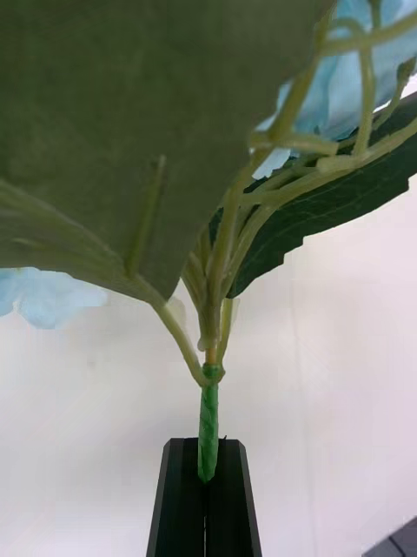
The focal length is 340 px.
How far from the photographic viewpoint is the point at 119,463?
0.766 ft

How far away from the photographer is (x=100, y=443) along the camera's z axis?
22.7cm

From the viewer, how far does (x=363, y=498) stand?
34.5 centimetres

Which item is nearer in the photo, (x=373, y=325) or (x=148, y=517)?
(x=148, y=517)

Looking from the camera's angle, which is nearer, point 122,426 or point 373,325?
point 122,426

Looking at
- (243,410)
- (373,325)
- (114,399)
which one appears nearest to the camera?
(114,399)

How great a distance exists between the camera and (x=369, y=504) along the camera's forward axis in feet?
1.148

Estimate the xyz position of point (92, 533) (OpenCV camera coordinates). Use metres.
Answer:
(-0.078, 0.175, 0.231)

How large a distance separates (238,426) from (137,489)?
0.087 metres

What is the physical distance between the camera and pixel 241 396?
269 millimetres

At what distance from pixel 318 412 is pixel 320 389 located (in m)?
0.022

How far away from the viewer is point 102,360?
222mm

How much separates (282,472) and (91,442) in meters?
0.171

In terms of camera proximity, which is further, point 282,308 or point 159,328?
point 282,308

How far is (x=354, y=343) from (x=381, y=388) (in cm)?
6.7

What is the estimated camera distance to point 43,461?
8.38 inches

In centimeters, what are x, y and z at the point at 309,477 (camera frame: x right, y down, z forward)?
(9.5, 18.2, 31.0)

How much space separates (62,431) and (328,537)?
0.286m

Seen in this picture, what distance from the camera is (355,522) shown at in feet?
1.128

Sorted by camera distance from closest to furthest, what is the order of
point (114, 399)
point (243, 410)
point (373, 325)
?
point (114, 399) < point (243, 410) < point (373, 325)

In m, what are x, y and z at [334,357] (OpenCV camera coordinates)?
(0.116, 0.071, 0.306)

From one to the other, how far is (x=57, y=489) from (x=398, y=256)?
341 mm

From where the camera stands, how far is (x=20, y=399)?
20.4 cm
